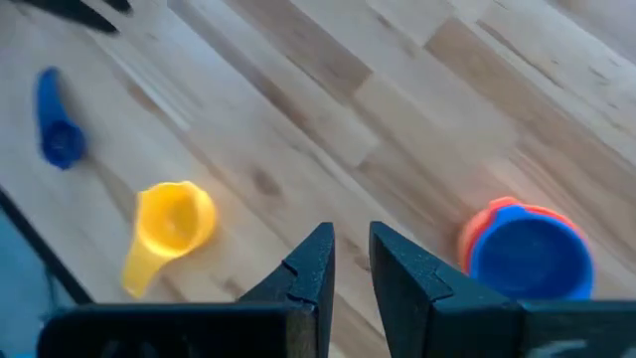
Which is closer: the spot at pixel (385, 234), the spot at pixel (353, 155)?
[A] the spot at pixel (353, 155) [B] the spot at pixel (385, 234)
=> [B] the spot at pixel (385, 234)
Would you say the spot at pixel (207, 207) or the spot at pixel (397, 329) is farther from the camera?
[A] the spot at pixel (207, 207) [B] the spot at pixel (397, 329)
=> [A] the spot at pixel (207, 207)
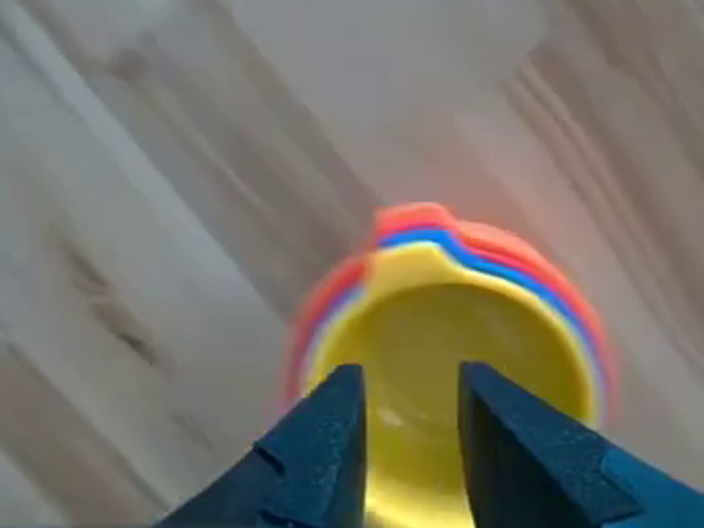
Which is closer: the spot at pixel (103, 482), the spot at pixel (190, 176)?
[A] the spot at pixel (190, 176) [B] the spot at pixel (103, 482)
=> [A] the spot at pixel (190, 176)
